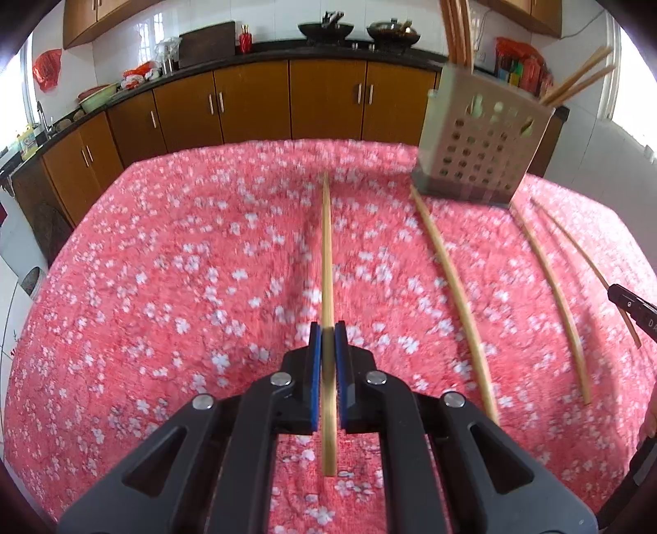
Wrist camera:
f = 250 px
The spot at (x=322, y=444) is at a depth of 91 millimeters.
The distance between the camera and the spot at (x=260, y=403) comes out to 62 millimeters.
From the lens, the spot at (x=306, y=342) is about 138 millimeters away.
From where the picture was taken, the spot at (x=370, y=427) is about 62 millimeters away.
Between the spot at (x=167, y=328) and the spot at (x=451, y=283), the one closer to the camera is the spot at (x=167, y=328).
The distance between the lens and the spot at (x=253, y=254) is 181 millimeters.
